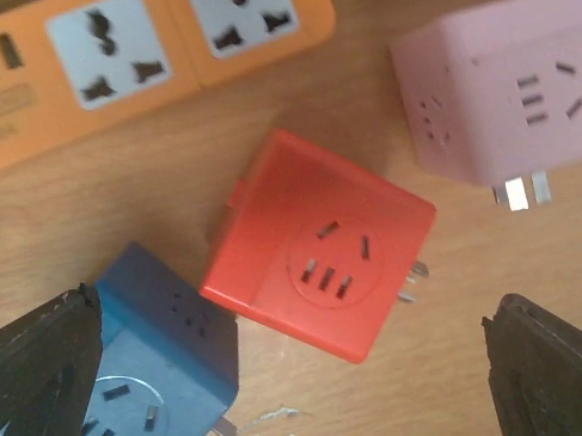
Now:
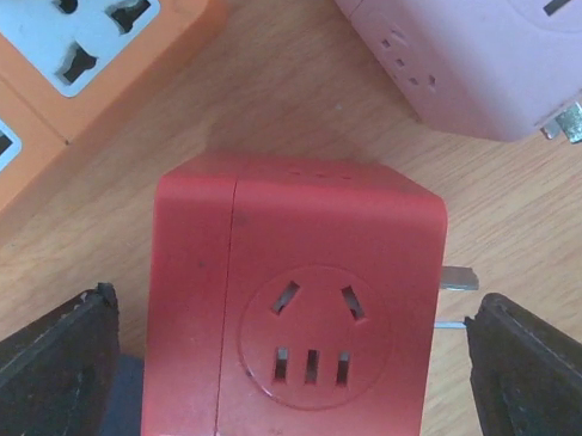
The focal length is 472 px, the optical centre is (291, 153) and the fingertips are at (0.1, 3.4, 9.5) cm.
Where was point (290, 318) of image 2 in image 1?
[325, 244]
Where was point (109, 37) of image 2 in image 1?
[257, 31]
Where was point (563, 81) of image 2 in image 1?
[522, 163]
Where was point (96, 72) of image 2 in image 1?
[238, 48]
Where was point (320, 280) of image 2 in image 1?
[353, 227]
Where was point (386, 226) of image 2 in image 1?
[401, 209]
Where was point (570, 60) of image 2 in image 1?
[531, 152]
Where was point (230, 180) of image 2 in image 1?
[322, 149]
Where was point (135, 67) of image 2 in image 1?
[265, 56]
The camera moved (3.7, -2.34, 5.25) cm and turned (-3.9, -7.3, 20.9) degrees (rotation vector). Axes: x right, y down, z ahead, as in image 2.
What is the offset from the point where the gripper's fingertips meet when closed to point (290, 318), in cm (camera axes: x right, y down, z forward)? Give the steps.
In image 1: (325, 244)
Lens distortion: small
Corrected for the turn = (325, 244) rotated by (3.9, 7.3, -20.9) degrees = (409, 184)
Disparity in y = 184 − 318 = -134 px
Pixels from centre = 184 − 153 = 31 px
Depth = (focal length × move down − pixels from centre × move ahead) / disparity = (472 × (-2.34) − 31 × 5.25) / (-134) = (-1104.48 − 162.75) / (-134) = -1267.23 / (-134) = 9.5 cm
Right of the camera = (x − centre x) × depth / focal length = (290 − 291) × 9.5 / 472 = 0.0 cm
Down from the camera = (y − centre y) × depth / focal length = (318 − 153) × 9.5 / 472 = 3.3 cm
From the fingertips = (right, down, depth) − fingertips = (0.0, 3.3, 9.5) − (0.1, 3.4, 9.5) = (-0.1, -0.1, 0.0) cm
Between the fingers? yes
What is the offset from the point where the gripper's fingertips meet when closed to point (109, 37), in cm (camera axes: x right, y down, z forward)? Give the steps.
In image 1: (257, 31)
Lens distortion: small
Corrected for the turn = (257, 31) rotated by (3.9, 7.3, -20.9) degrees = (268, 7)
Disparity in x = 268 − 109 = 159 px
Pixels from centre = 268 − 291 = -23 px
Depth = (focal length × move right − pixels from centre × move ahead) / disparity = (472 × 3.7 − (-23) × 5.25) / 159 = (1746.4 − (-120.75)) / 159 = 1867.15 / 159 = 11.7 cm
Right of the camera = (x − centre x) × depth / focal length = (109 − 291) × 11.7 / 472 = -4.5 cm
Down from the camera = (y − centre y) × depth / focal length = (37 − 153) × 11.7 / 472 = -2.9 cm
From the fingertips = (right, down, depth) − fingertips = (-4.5, -2.9, 11.7) − (0.1, 3.4, 9.5) = (-4.6, -6.3, 2.2) cm
Between the fingers? no
